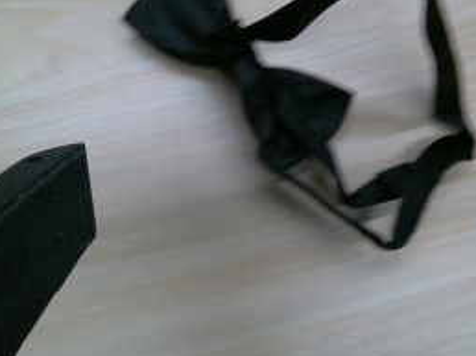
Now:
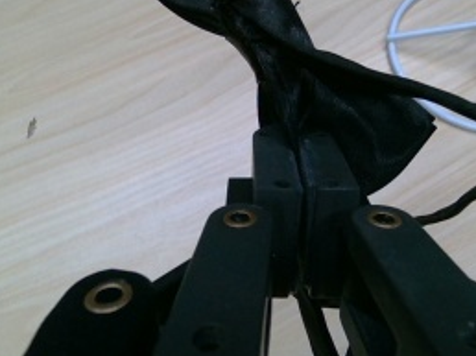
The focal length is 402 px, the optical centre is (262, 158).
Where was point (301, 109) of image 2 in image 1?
moved
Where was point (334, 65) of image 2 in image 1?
moved
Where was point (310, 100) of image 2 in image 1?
moved
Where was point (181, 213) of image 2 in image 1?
out of view
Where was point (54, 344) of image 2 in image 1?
on the gripper
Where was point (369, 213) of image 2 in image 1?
on the gripper
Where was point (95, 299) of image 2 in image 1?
on the gripper
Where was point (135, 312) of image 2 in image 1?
on the gripper
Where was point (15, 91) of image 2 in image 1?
out of view
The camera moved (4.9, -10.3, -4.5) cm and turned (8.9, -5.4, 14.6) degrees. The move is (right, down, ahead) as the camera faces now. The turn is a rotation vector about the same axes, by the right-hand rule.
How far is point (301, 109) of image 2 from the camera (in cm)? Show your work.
Same point in image 1: it moved, so can't triangulate
Depth by eye: about 11.8 cm
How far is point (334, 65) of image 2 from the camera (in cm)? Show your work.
Same point in image 1: it moved, so can't triangulate
Depth by eye: about 10.9 cm
